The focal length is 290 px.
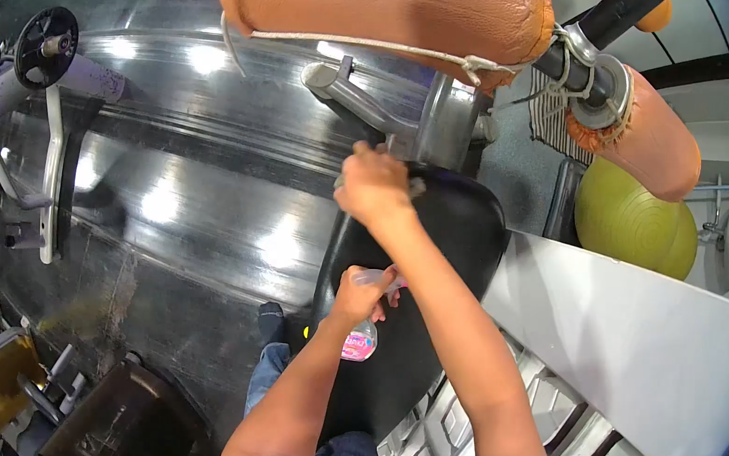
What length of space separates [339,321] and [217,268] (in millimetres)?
729

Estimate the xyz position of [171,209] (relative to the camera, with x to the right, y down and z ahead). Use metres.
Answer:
(-0.685, -0.059, 0.849)

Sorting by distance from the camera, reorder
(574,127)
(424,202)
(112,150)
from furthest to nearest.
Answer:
1. (112,150)
2. (424,202)
3. (574,127)

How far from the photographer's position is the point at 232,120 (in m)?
0.85

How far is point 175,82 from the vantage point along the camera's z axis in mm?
810

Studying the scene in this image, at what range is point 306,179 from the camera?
920 millimetres

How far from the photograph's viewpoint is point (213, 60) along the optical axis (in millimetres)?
810

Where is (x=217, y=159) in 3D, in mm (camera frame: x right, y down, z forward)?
(-494, -230, 854)

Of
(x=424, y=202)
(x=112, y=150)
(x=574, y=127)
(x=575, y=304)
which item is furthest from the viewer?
(x=112, y=150)

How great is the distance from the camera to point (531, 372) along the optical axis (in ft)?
1.38

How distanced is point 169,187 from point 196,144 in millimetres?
181

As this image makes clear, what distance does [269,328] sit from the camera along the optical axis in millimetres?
945

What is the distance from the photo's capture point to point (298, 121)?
87.8 centimetres

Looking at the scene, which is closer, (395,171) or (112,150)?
(395,171)

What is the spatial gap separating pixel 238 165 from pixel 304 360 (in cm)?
76.6

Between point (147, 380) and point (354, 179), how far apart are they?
1357 mm

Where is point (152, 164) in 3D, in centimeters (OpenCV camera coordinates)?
(-76.4, -22.4, 81.0)

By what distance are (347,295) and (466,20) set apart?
0.36 m

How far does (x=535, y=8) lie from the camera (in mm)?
125

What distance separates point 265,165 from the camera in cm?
88.1

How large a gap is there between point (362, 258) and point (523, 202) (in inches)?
34.25

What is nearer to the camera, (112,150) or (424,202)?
(424,202)

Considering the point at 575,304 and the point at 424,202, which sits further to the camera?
the point at 424,202
